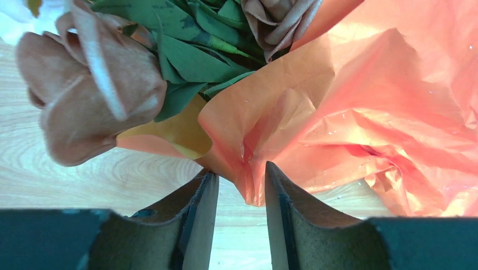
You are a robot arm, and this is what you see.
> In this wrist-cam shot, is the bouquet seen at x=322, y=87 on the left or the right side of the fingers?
right
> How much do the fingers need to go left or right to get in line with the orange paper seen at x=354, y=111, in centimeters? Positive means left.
-7.6
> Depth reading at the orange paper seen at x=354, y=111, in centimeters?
16.3
